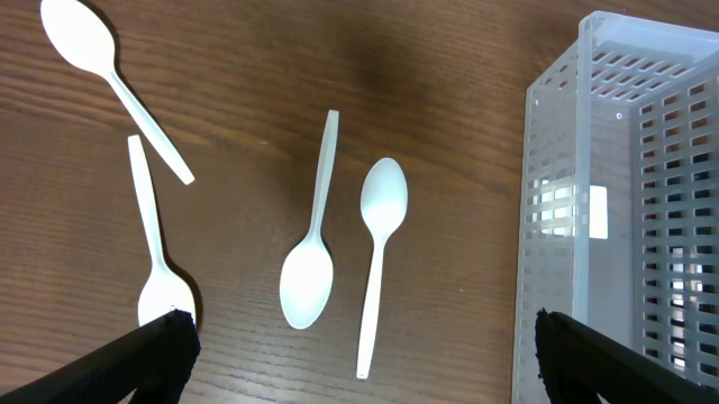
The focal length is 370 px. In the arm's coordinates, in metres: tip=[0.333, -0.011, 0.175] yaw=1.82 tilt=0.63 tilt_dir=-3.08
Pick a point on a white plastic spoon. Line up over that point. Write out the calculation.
White plastic spoon: pixel (79, 34)
Spot straight below the gripper: (327, 286)
Error right in the picture ~ -0.193 m
Error up in the picture ~ 0.186 m
Picture right, in the arm's axes = (cos(yaw), sin(yaw)) = (cos(1.82), sin(1.82)) = (-0.247, 0.969)
Picture up, in the arm's axes = (-sin(yaw), cos(yaw)) = (-0.969, -0.247)
Move = error right * picture right + error up * picture up = -0.193 * (-0.247, 0.969) + 0.186 * (-0.969, -0.247) = (-0.133, -0.233) m
Target = tip + move = (0.333, -0.011) + (-0.133, -0.233) = (0.200, -0.244) m
Distance to move = sqrt((-0.133)**2 + (-0.233)**2) = 0.268 m
Lined up to begin with (within 0.02 m)? 0.268 >= 0.02, so no
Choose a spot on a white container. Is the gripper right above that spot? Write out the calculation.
White container: pixel (618, 268)
Spot straight below the gripper: (327, 286)
Error right in the picture ~ 0.247 m
Error up in the picture ~ 0.014 m
Picture right, in the arm's axes = (cos(yaw), sin(yaw)) = (cos(1.82), sin(1.82)) = (-0.247, 0.969)
Picture up, in the arm's axes = (-sin(yaw), cos(yaw)) = (-0.969, -0.247)
Move = error right * picture right + error up * picture up = 0.247 * (-0.247, 0.969) + 0.014 * (-0.969, -0.247) = (-0.075, 0.236) m
Target = tip + move = (0.333, -0.011) + (-0.075, 0.236) = (0.258, 0.225) m
Distance to move = sqrt((-0.075)**2 + 0.236**2) = 0.248 m
Lined up (within 0.02 m)? 0.248 >= 0.02, so no
